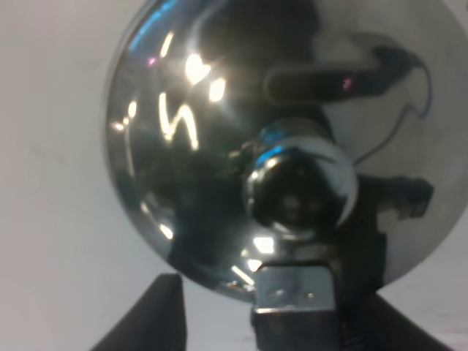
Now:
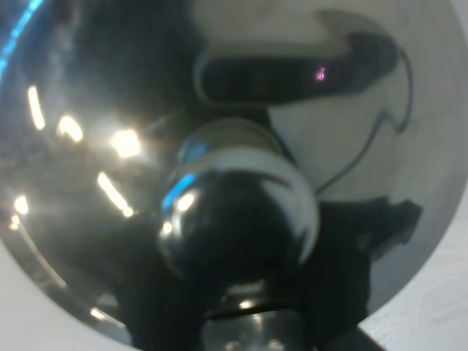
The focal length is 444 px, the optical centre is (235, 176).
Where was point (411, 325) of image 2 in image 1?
out of view
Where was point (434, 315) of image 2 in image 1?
out of view
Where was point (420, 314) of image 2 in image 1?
out of view
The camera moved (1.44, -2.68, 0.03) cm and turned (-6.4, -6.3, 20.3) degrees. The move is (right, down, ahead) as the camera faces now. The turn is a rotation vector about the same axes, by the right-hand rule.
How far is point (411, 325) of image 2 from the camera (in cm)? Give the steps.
Match in image 1: out of view, so can't triangulate
Depth by eye ≈ 23.0 cm
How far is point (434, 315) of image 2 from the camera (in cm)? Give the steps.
Match in image 1: out of view, so can't triangulate
Depth by eye ≈ 22.7 cm
